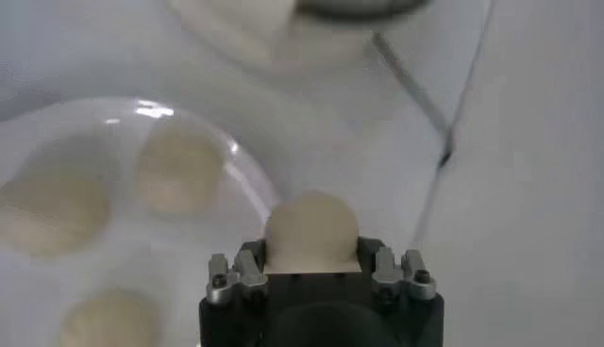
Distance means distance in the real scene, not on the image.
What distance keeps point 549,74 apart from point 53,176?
29.46 inches

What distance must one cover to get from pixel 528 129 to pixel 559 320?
350mm

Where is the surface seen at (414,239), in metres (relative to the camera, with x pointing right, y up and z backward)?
(0.159, -0.091, -0.453)

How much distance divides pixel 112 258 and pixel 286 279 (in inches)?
9.28

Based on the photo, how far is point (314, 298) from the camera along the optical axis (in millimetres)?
145

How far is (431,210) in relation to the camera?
46.4 centimetres

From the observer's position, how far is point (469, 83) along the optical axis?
19.36 inches

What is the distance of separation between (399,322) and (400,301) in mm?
13

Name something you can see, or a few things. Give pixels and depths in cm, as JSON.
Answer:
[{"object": "baozi", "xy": [311, 232], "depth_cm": 23.0}]

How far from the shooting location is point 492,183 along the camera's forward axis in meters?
0.504

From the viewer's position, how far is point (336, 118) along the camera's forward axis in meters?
0.418

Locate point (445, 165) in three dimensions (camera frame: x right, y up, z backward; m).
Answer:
(0.215, 0.018, -0.477)

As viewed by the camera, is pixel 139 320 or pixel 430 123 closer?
pixel 139 320

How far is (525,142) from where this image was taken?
0.530 m

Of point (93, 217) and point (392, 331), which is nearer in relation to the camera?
point (392, 331)

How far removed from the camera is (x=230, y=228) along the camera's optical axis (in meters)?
0.348

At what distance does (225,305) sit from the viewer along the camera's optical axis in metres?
0.145
